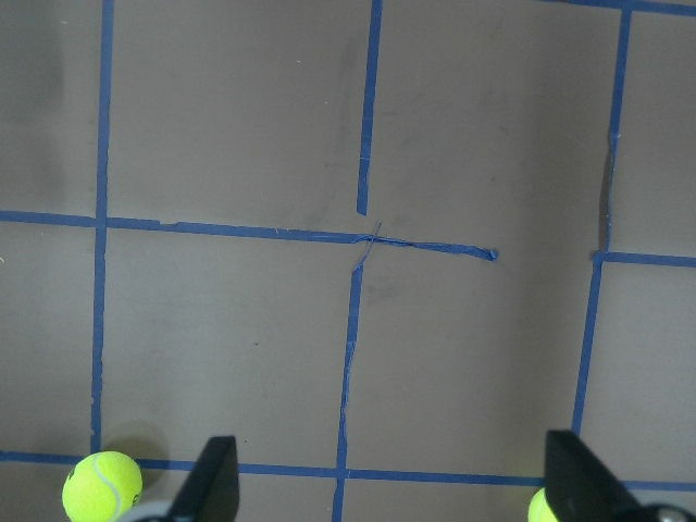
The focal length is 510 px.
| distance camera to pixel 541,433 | 20.5 in |
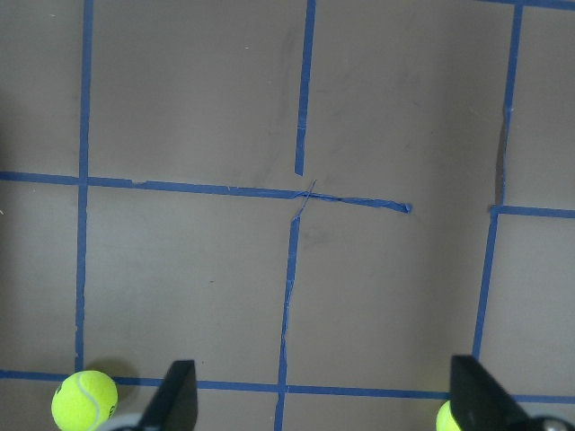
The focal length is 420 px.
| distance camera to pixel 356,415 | 20.7 in |
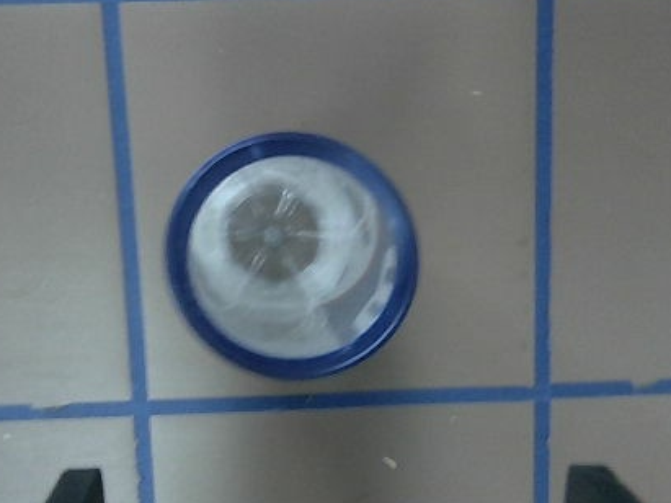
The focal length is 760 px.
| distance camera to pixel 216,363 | 17.5 in |
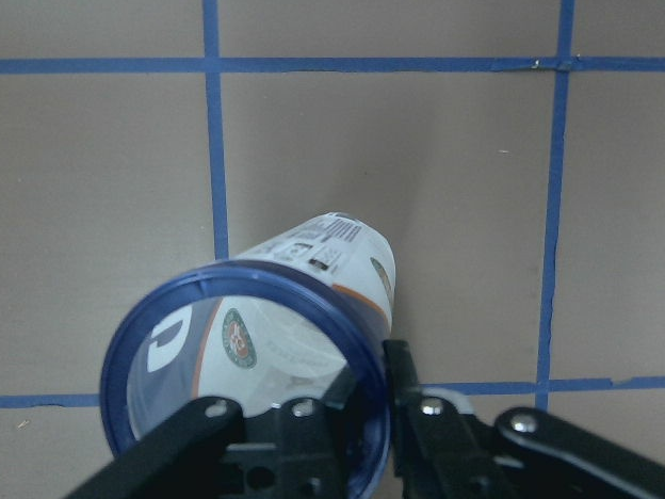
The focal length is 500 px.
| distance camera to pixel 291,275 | 6.0 in |
